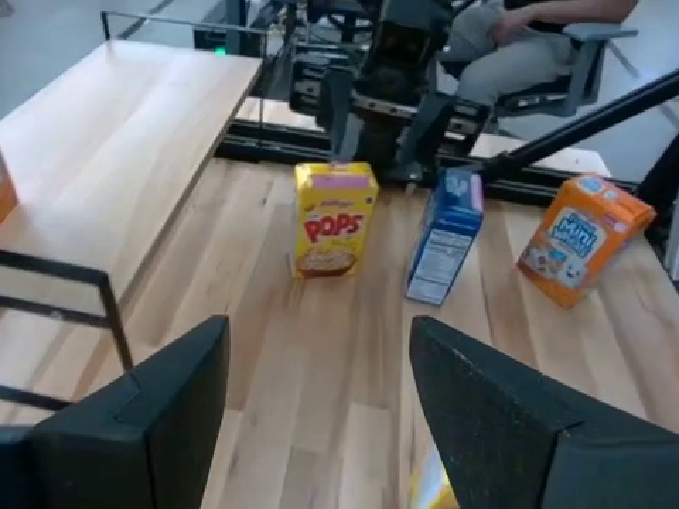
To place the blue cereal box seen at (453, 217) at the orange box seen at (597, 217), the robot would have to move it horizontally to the right in the image.
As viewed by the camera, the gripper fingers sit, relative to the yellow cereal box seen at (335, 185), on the left.
